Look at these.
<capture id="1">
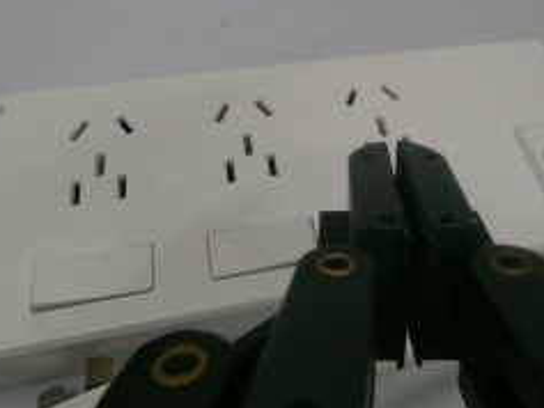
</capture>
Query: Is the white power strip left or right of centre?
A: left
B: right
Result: A: left
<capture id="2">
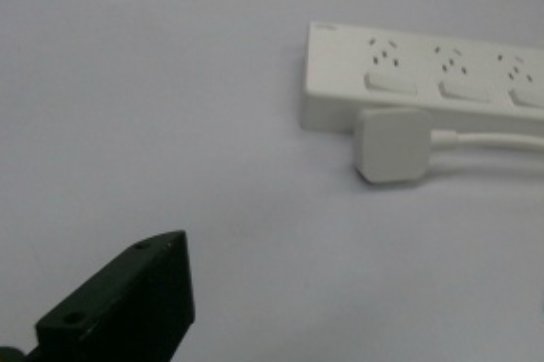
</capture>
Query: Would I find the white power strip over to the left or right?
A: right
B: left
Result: A: right
